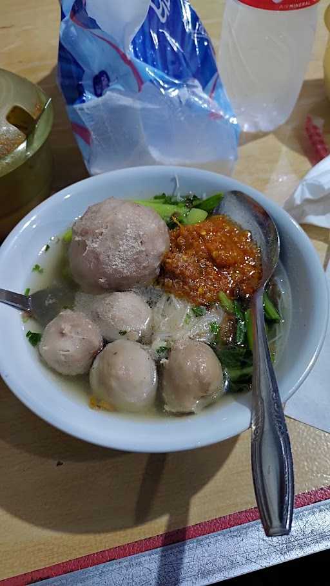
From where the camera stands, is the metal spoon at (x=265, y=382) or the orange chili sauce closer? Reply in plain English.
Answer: The metal spoon, it seems.
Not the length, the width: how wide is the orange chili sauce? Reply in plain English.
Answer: 6.2cm
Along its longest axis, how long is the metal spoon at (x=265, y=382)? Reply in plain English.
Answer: around 16.9cm
